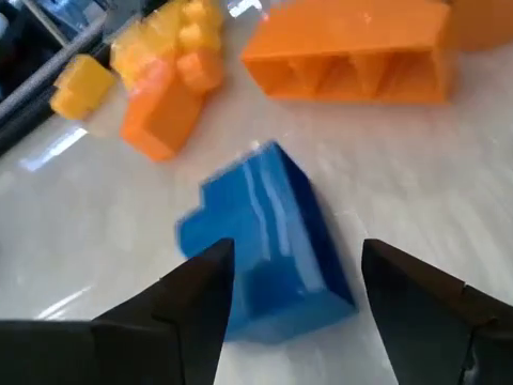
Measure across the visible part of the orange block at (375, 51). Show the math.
True size ≈ 9.5 cm
Edges: (244, 51), (453, 51)
Size in pixels = 453 - 244 = 209 px
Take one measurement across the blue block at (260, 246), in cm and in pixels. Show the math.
True size ≈ 6.8 cm
Edges: (224, 171), (303, 333)
Size in pixels = √((303 - 224)² + (333 - 171)²) = 180 px
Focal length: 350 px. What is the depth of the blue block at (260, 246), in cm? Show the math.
Depth = focal length · true size / size in pixels = 350 · 6.8 / 180 = 13.2 cm
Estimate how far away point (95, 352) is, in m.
0.035
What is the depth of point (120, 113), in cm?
29.2
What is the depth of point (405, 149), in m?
0.139
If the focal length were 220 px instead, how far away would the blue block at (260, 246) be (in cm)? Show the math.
Depth = focal length · true size / size in pixels = 220 · 6.8 / 180 = 8.3 cm
